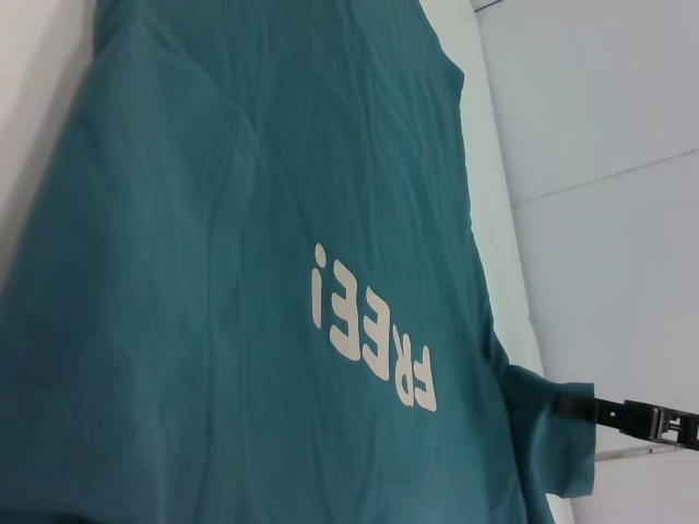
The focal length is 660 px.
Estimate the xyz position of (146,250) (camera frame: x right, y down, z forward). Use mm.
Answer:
(-61, -5, 207)

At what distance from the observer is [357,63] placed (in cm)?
49.8

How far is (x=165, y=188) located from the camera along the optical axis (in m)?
0.233

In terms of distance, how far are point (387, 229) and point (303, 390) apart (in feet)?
0.614

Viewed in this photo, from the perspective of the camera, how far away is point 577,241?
3.067 ft

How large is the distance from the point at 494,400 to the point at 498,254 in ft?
0.889

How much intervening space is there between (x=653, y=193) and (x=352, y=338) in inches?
27.42

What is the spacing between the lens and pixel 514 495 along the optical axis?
549 millimetres

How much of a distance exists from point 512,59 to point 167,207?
3.184ft

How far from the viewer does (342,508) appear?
0.304 metres

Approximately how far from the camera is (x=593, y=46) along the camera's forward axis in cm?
102.0

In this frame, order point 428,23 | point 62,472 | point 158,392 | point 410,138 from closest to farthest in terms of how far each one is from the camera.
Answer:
point 62,472, point 158,392, point 410,138, point 428,23

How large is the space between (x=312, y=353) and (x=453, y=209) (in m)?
0.357

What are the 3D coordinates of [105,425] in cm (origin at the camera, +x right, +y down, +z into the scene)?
(-5.9, 4.0, 16.7)

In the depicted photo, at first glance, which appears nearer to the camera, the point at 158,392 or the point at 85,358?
the point at 85,358

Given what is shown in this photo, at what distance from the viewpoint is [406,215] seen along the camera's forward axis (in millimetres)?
509

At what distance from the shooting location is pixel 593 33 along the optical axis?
40.44 inches

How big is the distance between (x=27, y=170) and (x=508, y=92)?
0.973 metres

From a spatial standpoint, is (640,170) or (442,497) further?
(640,170)

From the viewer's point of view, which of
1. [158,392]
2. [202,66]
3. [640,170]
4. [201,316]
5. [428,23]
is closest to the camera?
[158,392]

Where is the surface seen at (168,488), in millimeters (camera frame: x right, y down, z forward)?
(-49, 63, 190)

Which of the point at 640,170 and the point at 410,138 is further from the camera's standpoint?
the point at 640,170

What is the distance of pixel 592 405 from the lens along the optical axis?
57.5 cm
